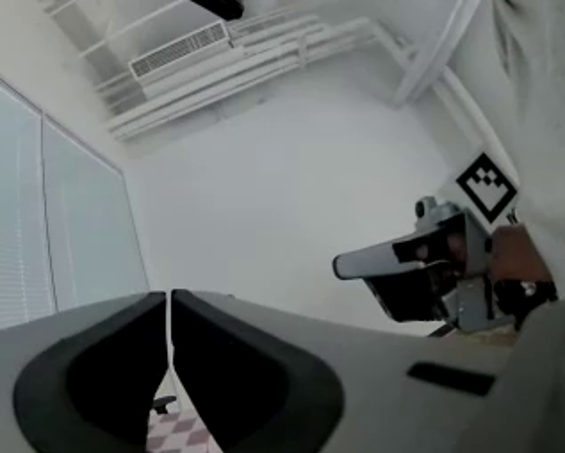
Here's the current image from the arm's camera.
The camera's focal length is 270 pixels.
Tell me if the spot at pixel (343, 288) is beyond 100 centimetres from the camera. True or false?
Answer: true
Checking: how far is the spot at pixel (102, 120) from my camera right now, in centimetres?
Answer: 192.5
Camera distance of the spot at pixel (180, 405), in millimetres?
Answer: 1871
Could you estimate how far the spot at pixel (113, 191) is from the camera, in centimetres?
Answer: 182.8
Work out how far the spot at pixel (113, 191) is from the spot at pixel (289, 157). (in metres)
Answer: 1.626
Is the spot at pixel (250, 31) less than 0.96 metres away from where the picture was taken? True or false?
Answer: false
